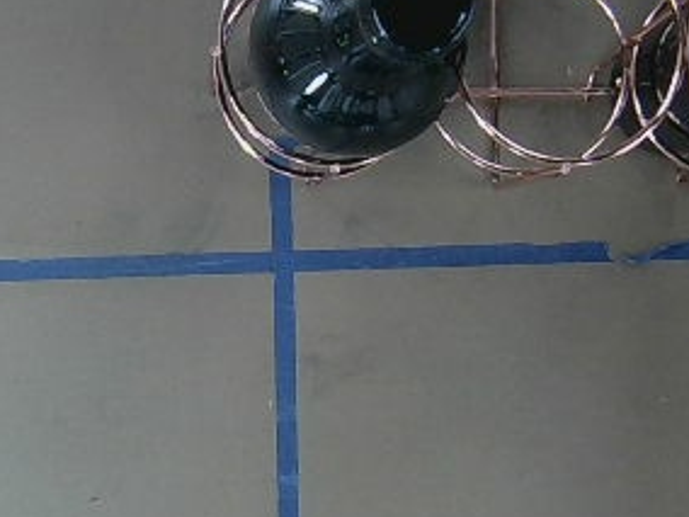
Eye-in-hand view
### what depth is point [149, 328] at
Roughly 52.2 centimetres

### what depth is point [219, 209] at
Roughly 52.7 centimetres

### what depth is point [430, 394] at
Roughly 53.8 centimetres

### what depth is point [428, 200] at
Roughly 53.9 centimetres

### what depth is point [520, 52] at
Roughly 54.5 centimetres

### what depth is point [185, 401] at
Roughly 52.4 centimetres

